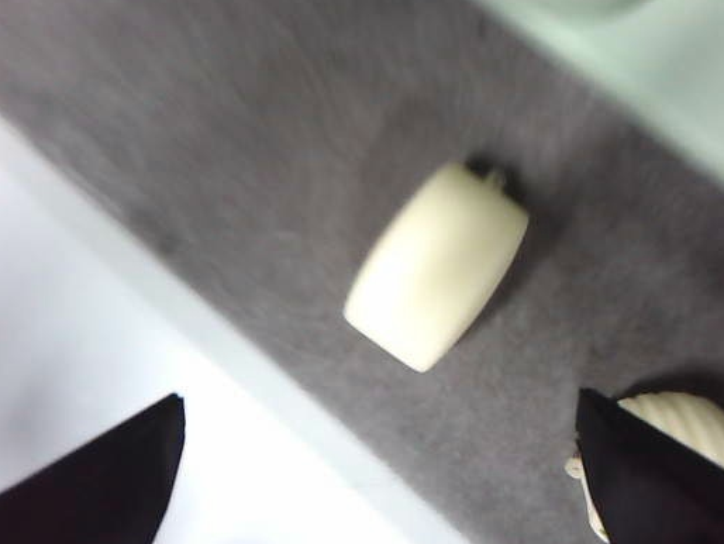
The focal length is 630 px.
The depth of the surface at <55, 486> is 8.8 centimetres.
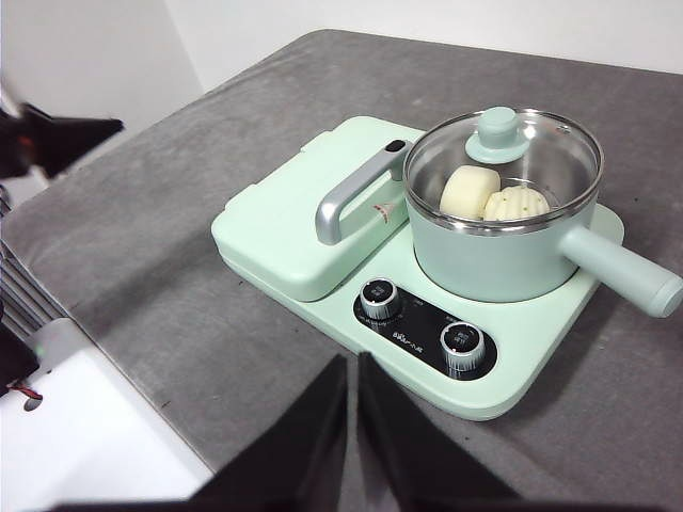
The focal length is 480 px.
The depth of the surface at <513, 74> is 78.6 centimetres.
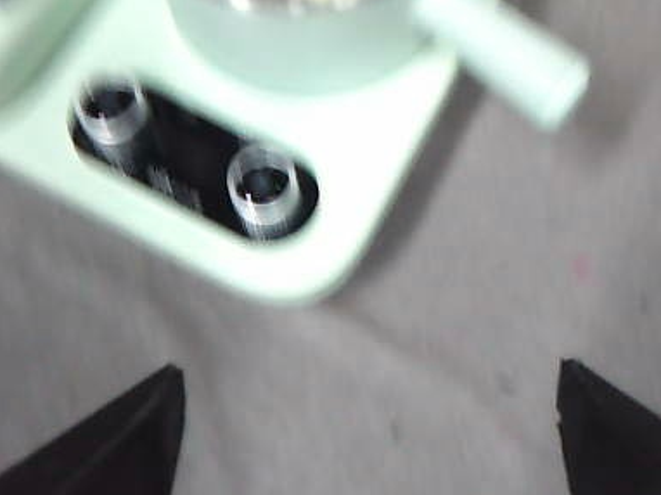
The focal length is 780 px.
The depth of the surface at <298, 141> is 39.5 centimetres.
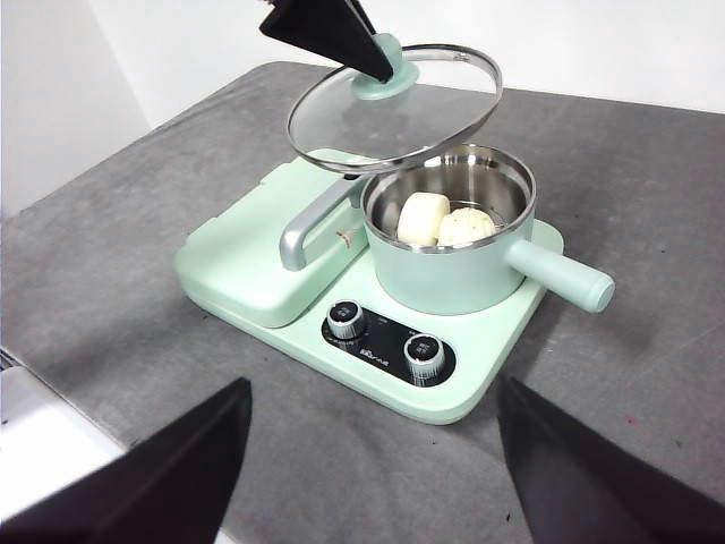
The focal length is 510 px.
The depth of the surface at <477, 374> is 42.0 centimetres.
